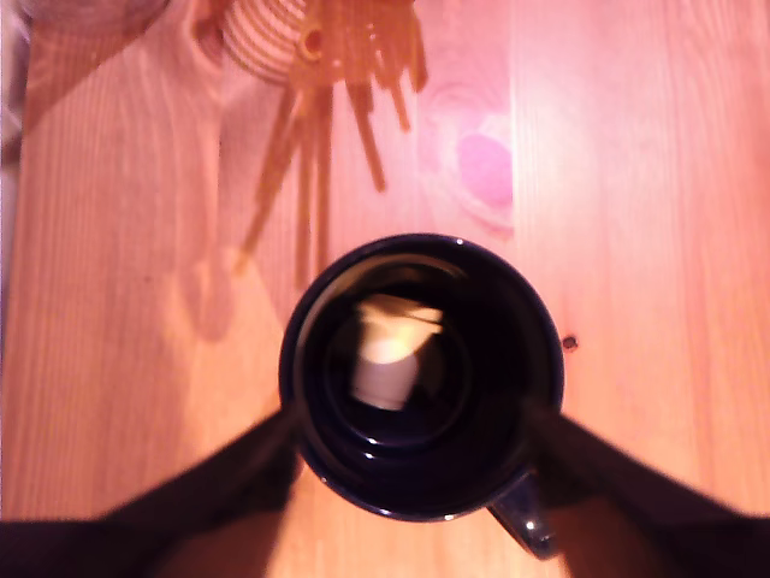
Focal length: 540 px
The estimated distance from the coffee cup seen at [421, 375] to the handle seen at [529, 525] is 72 millimeters.
